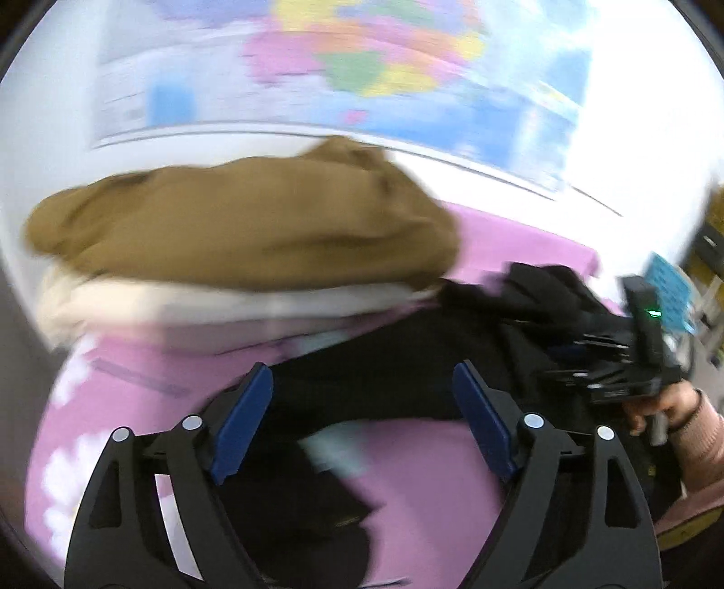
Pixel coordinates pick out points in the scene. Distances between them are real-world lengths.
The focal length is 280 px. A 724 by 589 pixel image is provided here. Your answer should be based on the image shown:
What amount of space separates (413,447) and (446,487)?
0.145ft

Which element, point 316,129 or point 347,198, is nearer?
point 347,198

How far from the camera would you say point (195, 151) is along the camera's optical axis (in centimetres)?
33.9

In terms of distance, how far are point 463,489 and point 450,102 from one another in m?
0.457

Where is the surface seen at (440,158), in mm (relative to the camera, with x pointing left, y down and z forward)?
(-121, -211, 387)

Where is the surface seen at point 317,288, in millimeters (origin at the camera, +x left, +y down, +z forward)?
(35, -5, 212)

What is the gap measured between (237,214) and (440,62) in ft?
1.119

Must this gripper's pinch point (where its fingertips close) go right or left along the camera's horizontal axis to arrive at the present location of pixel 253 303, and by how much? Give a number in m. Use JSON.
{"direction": "left", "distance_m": 0.083}

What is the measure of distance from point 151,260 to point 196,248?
38 mm

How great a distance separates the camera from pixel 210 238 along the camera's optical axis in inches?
6.54

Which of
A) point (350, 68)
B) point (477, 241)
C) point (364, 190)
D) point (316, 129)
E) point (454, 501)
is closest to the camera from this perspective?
point (454, 501)

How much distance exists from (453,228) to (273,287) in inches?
6.72

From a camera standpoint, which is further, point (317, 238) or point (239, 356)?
point (239, 356)

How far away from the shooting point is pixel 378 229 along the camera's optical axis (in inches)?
8.44

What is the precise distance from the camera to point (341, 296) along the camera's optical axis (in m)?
0.236

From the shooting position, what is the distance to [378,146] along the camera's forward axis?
1.220 feet

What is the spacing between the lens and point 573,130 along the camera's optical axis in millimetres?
323

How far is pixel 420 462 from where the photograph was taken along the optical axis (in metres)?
0.186

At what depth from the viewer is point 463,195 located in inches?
17.15

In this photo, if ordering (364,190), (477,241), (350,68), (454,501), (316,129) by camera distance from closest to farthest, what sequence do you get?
1. (454,501)
2. (364,190)
3. (350,68)
4. (316,129)
5. (477,241)

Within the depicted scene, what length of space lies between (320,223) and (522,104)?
38.7 cm

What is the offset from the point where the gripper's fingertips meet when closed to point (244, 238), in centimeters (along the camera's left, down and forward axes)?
(8.0, -7.2, 4.3)

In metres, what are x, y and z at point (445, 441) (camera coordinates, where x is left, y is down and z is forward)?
(-0.067, 0.121, 0.200)

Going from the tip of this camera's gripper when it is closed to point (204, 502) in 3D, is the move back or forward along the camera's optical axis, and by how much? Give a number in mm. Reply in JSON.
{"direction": "back", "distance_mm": 90}

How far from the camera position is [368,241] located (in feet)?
0.695

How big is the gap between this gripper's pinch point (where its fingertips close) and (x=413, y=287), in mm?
146
